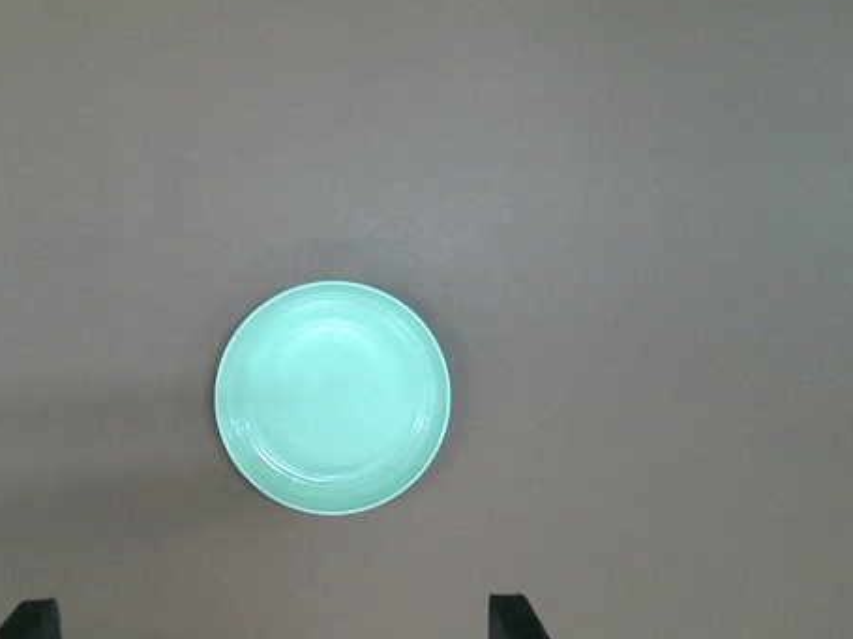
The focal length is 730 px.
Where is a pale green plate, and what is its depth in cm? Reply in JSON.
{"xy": [332, 388], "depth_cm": 62.8}
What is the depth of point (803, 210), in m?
0.626
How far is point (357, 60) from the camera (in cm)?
60.7
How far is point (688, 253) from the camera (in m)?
0.626
